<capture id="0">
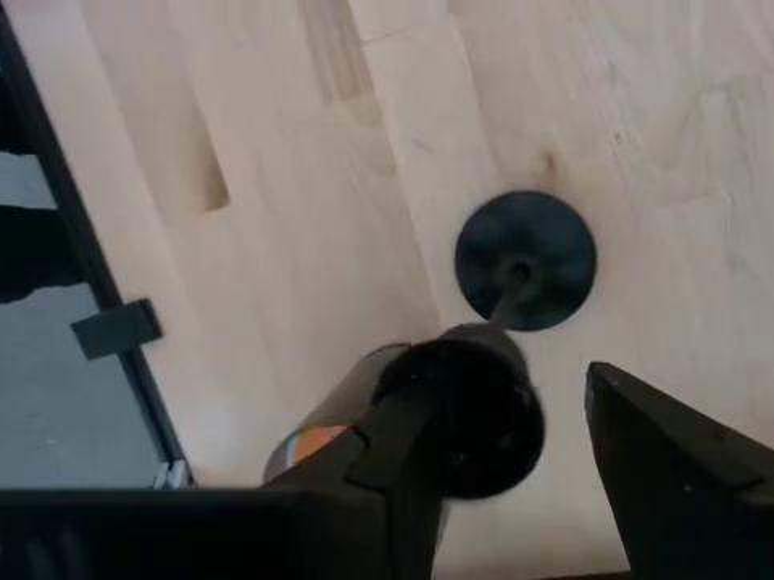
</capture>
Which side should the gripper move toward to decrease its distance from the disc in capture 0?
Right
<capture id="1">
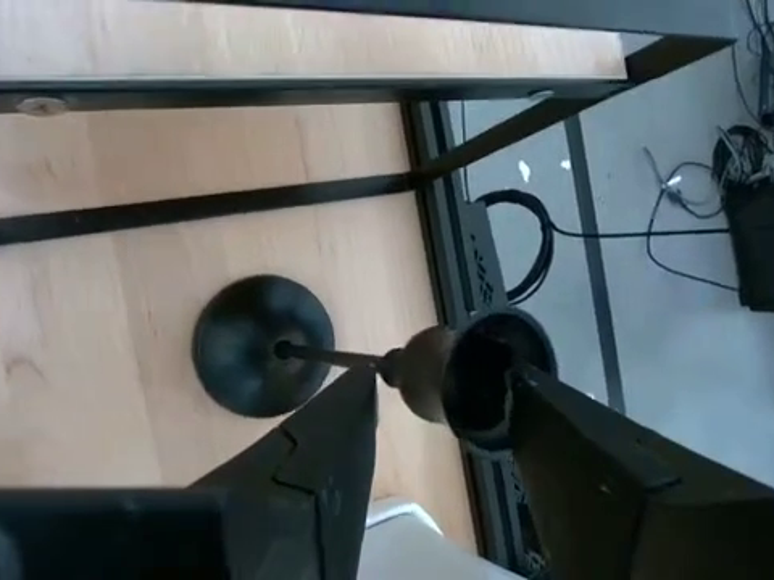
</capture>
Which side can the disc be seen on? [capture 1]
Left
